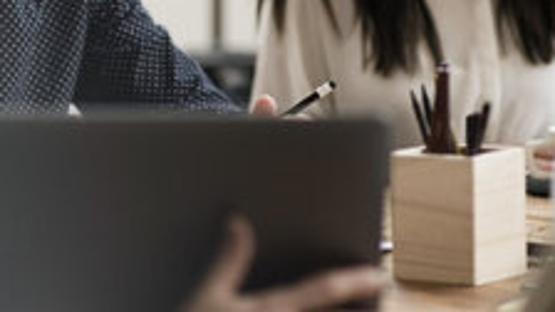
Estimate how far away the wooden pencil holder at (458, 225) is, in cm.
183.6
